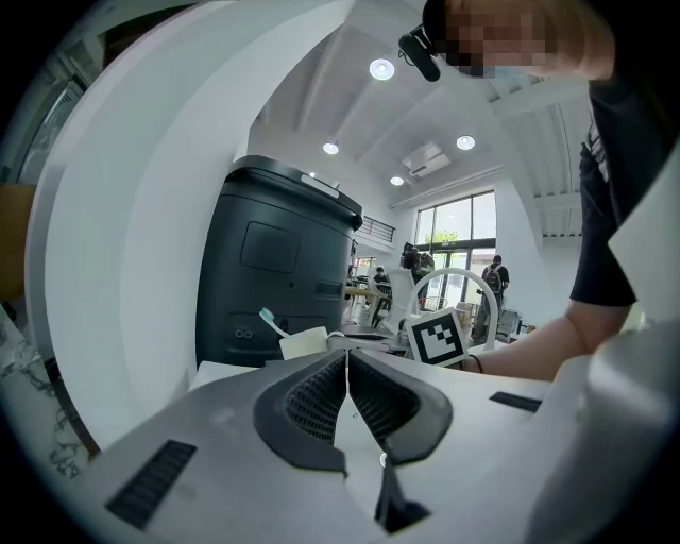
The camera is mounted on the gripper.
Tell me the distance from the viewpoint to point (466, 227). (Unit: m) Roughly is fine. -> 4.46
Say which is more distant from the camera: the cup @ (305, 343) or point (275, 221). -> point (275, 221)
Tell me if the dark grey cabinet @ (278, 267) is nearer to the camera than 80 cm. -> yes
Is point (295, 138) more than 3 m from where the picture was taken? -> yes
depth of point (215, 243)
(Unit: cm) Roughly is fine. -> 36
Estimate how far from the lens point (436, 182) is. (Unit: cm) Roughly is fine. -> 478
